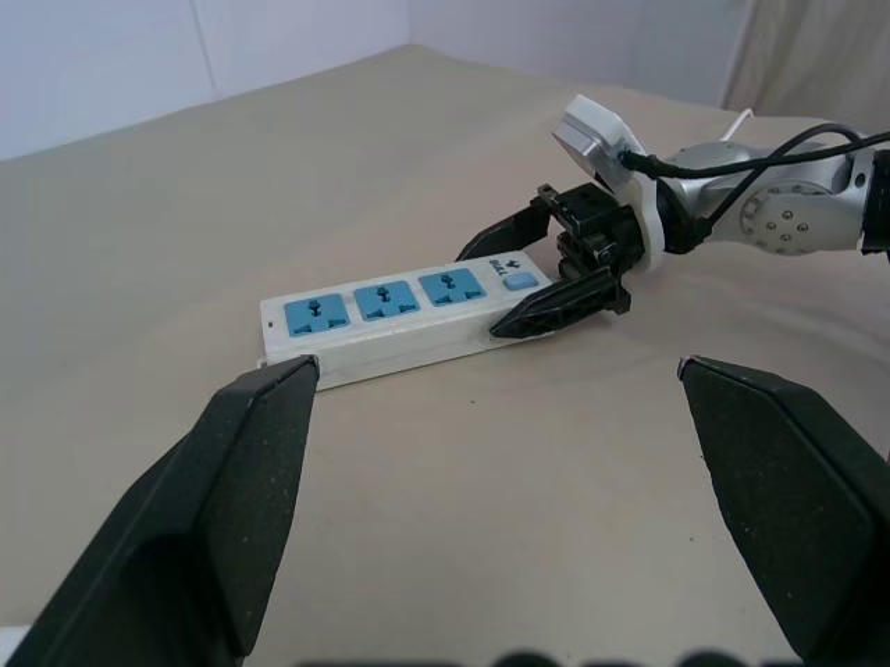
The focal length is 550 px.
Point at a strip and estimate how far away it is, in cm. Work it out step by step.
Position in the image: (405, 305)
Edge pixels: (266, 350), (521, 299)
Size in the image = √((521 − 266)² + (350 − 299)²) = 260 px
Actual size ≈ 15.2 cm
Distance from the camera = focal length × actual size / size in the image = 550 × 15.2 / 260 = 32.2 cm
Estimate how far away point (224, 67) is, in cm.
75.4
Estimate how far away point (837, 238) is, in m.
0.325
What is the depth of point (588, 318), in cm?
36.8
